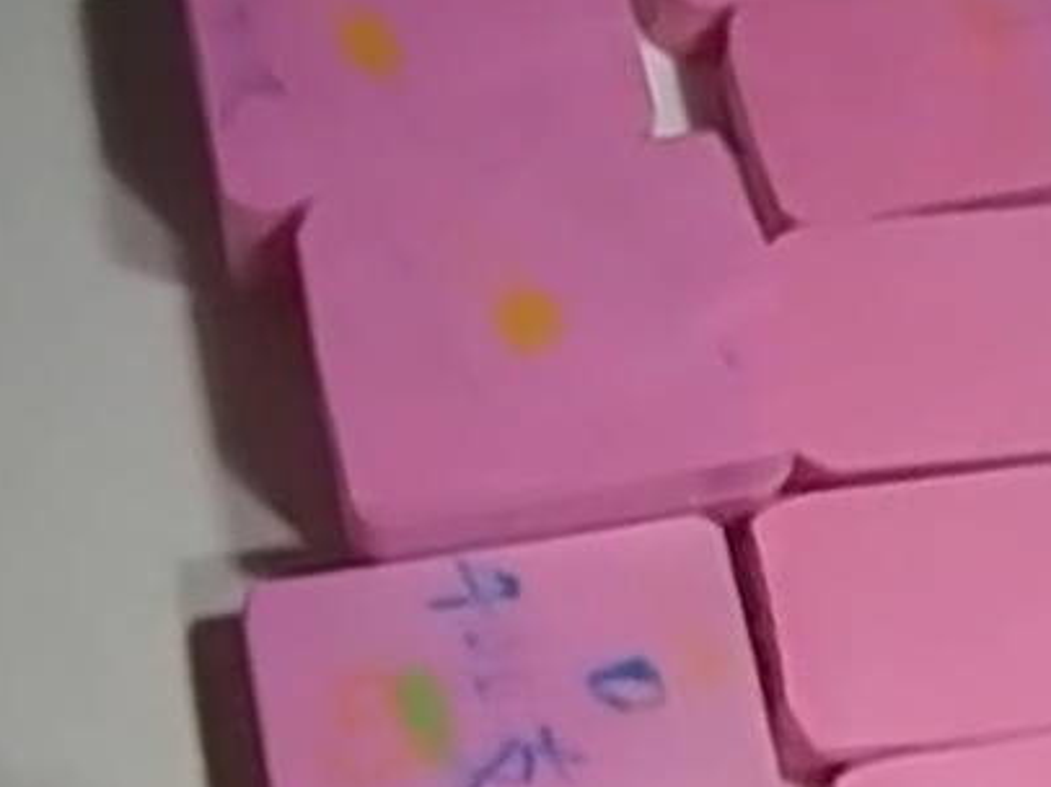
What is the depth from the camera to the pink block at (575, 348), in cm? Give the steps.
Edge pixels: (315, 376), (762, 310)
Actual size parallel to the image plane: about 7.2 cm
Apparent size = sqrt((762 - 315)^2 + (376 - 310)^2) = 452 px
Focal length: about 2070 px
Depth = focal length * actual size / apparent size = 2070 * 7.2 / 452 = 33.0 cm
